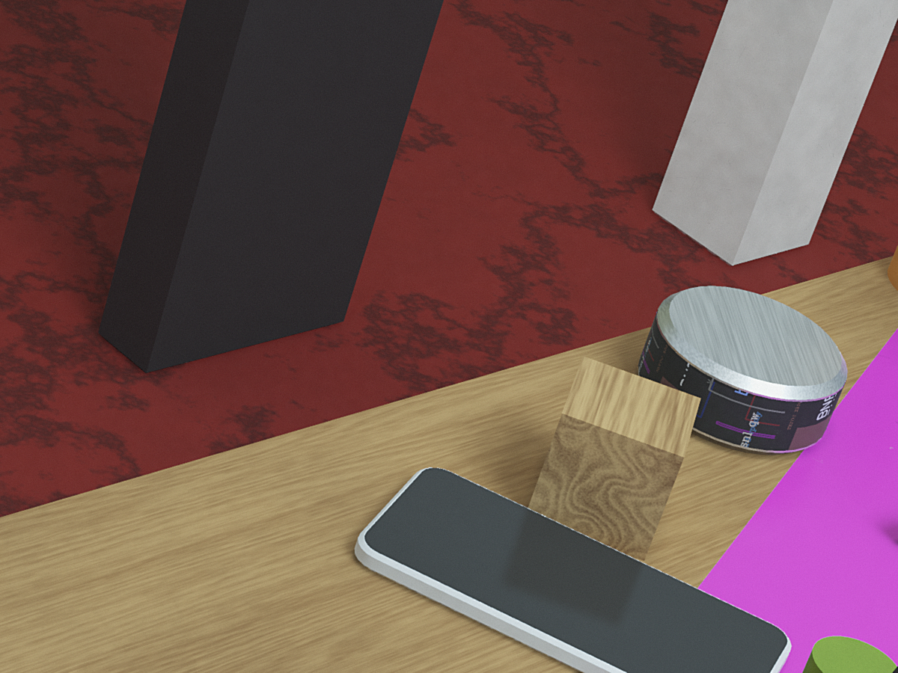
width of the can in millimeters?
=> 84 millimetres
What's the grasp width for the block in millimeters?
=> 49 millimetres
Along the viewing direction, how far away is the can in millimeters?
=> 1245 millimetres
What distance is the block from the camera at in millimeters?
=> 1145 millimetres
